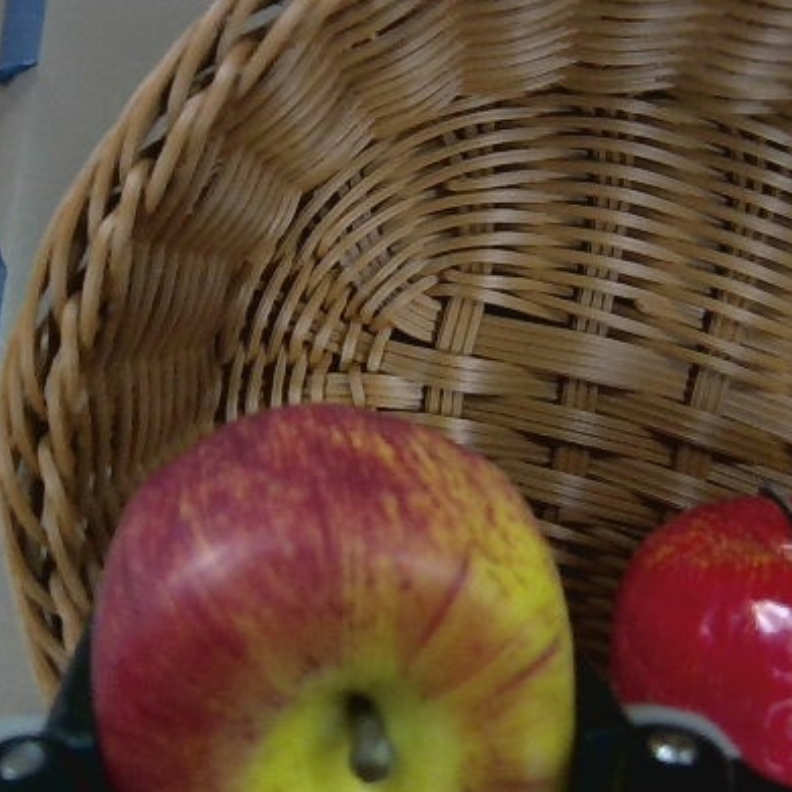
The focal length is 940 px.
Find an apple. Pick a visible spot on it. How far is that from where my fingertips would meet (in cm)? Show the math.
Where the fingertips would meet: pixel (320, 659), depth ~ 16.0 cm
Apple: pixel (333, 618), depth ~ 10.8 cm
Forward = object depth - fingertip depth = 10.8 - 16.0 = -5.2 cm
Right of the fingertips ~ -0.2 cm
Down from the fingertips ~ -2.4 cm
Straight-line distance = sqrt(forward**2 + right**2 + down**2) = sqrt((-5.2)**2 + (-0.2)**2 + (-2.4)**2) = 5.7 cm
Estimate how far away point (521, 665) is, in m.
0.111
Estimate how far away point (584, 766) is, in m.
0.112
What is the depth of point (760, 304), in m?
0.227
